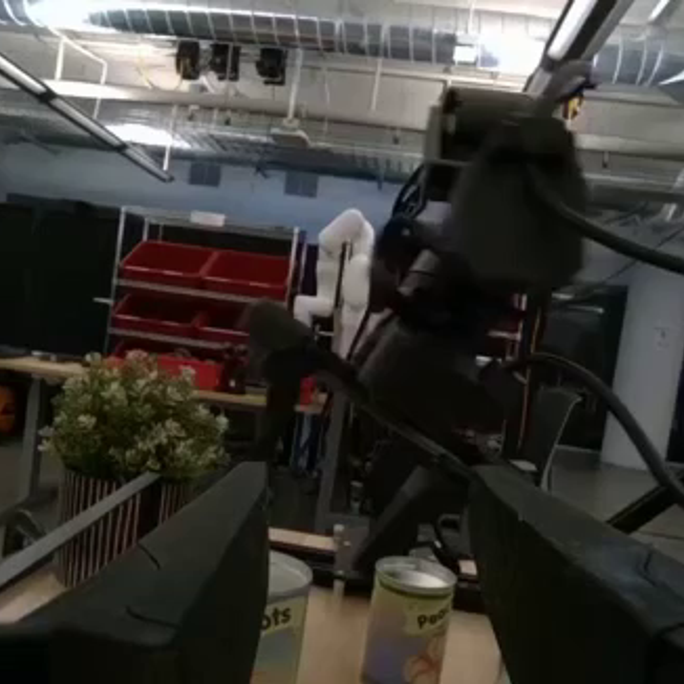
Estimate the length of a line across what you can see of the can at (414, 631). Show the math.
Actual size: about 6.5 cm
Edge pixels: (367, 624), (446, 636)
Size in the image = sqrt((446 - 367)^2 + (636 - 624)^2) = 80 px
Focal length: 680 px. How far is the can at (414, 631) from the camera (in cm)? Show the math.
Depth = focal length * actual size / size in the image = 680 * 6.5 / 80 = 55.2 cm
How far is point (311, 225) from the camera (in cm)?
526.5
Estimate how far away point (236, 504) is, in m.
0.088
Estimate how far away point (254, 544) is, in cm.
8.5
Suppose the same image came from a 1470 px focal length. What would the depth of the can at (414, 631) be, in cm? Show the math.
Depth = focal length * actual size / size in the image = 1470 * 6.5 / 80 = 119.4 cm
